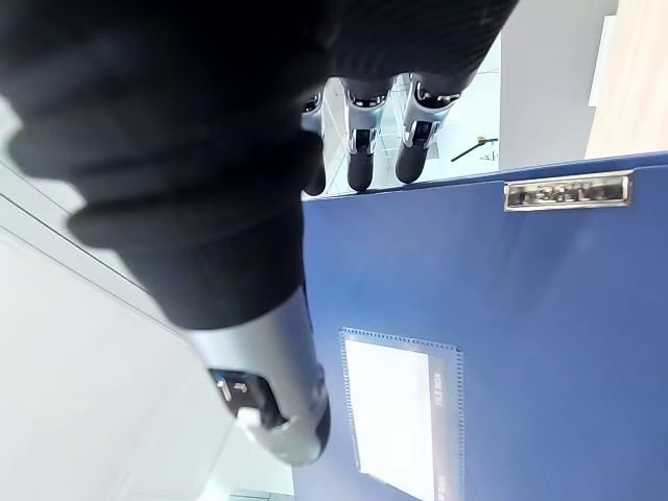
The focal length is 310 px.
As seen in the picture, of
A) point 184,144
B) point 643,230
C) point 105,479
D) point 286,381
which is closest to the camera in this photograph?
point 184,144

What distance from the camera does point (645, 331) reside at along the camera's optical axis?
0.342 ft

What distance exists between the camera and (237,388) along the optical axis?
0.074 m

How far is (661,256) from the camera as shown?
0.325ft

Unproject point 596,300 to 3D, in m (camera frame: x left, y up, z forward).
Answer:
(-0.096, -0.014, 0.111)

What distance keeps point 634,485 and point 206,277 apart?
165mm

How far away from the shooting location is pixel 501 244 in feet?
0.414

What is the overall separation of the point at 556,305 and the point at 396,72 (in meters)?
0.101

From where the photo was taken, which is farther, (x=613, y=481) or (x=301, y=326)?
(x=613, y=481)

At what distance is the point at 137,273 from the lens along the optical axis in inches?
2.52

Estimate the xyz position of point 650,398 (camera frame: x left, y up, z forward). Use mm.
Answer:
(-113, -48, 106)

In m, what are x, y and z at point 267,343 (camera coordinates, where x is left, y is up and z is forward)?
(0.012, -0.017, 0.066)

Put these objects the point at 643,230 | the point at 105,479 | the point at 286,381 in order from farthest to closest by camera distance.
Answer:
the point at 105,479 > the point at 643,230 > the point at 286,381

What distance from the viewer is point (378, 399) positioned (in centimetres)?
18.0

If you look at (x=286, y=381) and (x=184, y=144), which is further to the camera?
(x=286, y=381)

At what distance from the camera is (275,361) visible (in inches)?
2.74

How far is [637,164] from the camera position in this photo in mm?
101

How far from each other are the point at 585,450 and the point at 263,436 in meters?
0.127

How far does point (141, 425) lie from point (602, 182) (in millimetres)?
1299

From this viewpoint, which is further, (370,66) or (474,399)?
(474,399)

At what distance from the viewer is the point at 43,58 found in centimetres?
4.0

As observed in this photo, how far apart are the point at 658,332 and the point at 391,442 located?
13.1 centimetres
